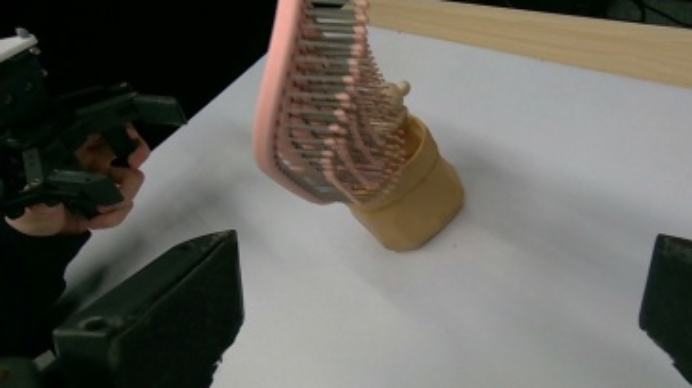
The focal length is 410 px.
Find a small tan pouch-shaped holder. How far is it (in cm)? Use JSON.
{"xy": [411, 194], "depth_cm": 27.1}
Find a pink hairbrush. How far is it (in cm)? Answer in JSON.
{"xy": [315, 100], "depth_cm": 15.1}
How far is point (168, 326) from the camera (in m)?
0.06
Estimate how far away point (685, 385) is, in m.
0.21
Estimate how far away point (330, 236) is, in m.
0.35
